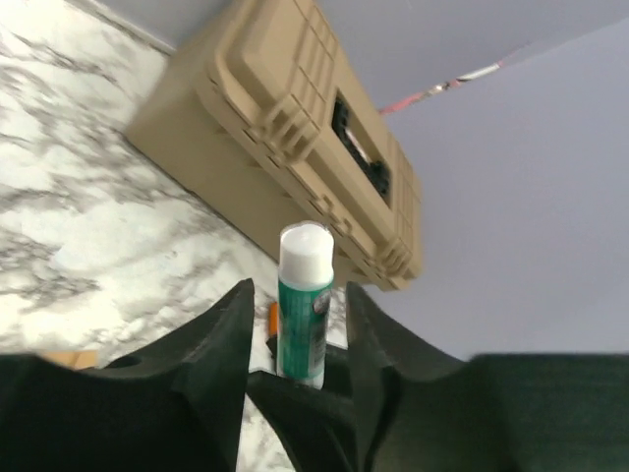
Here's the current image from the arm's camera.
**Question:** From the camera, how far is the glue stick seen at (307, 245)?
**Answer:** Somewhere near 125 millimeters.

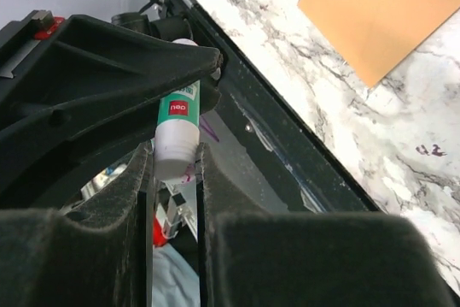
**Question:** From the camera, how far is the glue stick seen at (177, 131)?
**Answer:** Somewhere near 143 millimeters.

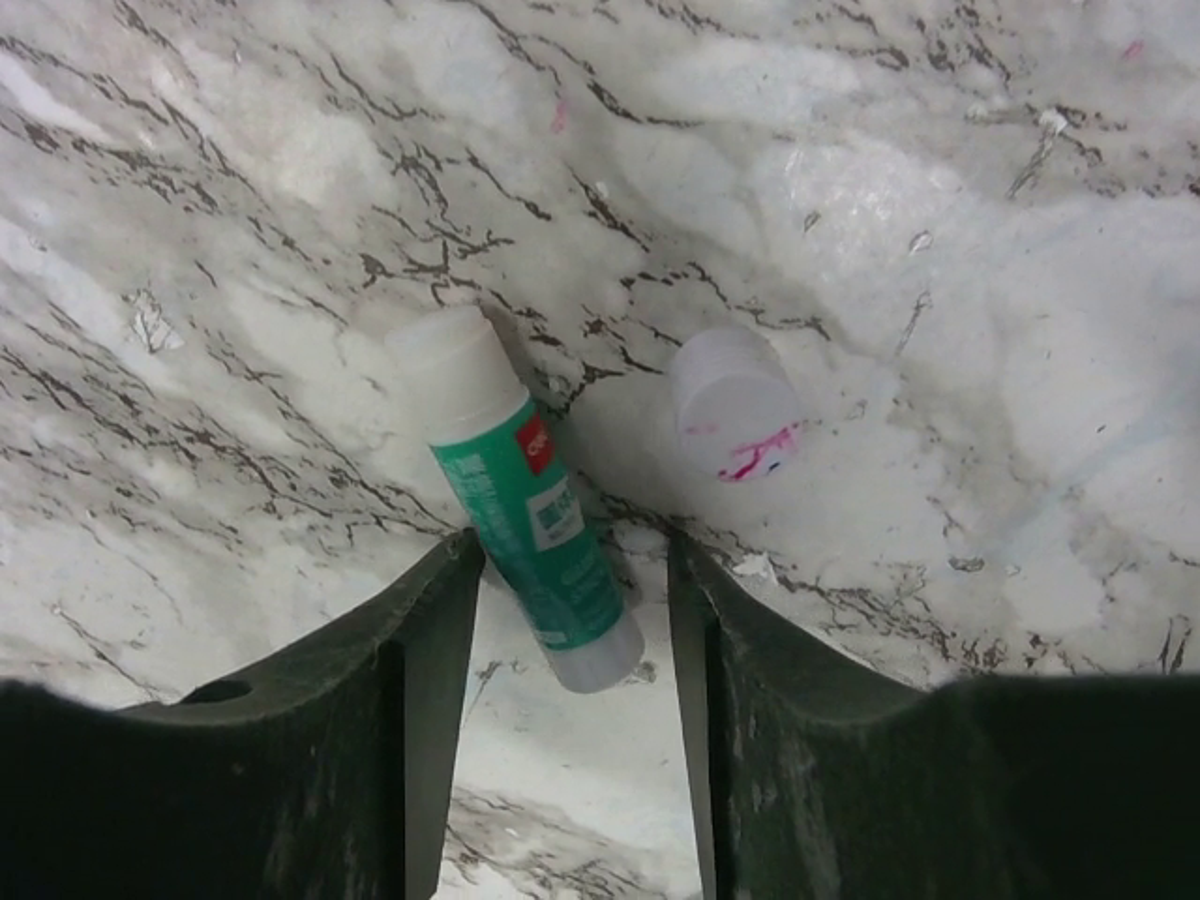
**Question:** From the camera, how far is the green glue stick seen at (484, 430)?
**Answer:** Somewhere near 121 millimeters.

